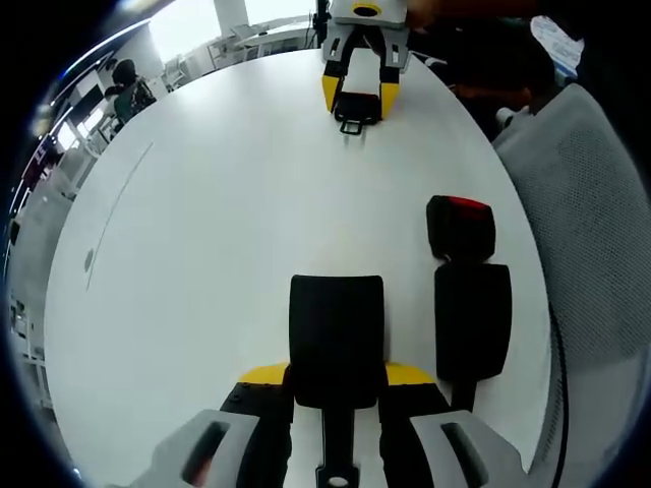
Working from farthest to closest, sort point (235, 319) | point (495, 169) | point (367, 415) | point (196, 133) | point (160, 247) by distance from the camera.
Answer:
point (196, 133), point (495, 169), point (160, 247), point (235, 319), point (367, 415)

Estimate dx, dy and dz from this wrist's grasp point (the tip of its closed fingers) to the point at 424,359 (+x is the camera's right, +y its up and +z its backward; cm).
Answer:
(5.4, -0.8, -0.8)

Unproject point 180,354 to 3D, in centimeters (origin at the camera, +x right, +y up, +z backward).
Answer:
(-12.5, -7.6, -12.7)

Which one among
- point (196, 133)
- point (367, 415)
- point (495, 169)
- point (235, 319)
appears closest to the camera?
point (367, 415)

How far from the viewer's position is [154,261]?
157 mm

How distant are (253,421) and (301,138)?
0.236 metres

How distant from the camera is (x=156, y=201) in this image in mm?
187

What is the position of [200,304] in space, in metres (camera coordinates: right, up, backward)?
(-0.106, -0.035, -0.142)

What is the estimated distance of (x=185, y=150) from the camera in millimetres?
217

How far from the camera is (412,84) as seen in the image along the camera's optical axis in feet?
0.861

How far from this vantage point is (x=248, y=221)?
0.166m

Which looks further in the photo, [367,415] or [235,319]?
[235,319]

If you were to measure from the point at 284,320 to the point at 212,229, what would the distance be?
0.343 feet

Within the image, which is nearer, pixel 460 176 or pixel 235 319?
pixel 235 319

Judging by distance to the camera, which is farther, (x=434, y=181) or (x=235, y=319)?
(x=434, y=181)

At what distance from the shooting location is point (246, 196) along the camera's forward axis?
0.176 meters

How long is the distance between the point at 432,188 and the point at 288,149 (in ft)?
0.478

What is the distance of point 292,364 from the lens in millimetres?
96

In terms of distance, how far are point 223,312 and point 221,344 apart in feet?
0.077

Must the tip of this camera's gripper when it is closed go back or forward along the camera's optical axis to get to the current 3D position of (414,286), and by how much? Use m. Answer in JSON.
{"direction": "forward", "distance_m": 0.027}

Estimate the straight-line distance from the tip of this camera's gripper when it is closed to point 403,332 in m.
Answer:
0.044

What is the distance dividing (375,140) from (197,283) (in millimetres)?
215

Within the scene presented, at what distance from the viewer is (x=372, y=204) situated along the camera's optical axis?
0.549 feet

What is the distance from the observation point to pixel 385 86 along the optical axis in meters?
0.179

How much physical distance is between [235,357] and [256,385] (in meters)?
0.065

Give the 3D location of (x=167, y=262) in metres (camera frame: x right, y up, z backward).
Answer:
(-0.159, -0.003, -0.156)

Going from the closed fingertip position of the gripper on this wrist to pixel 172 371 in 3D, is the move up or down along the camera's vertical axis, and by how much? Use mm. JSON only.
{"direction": "down", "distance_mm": 34}
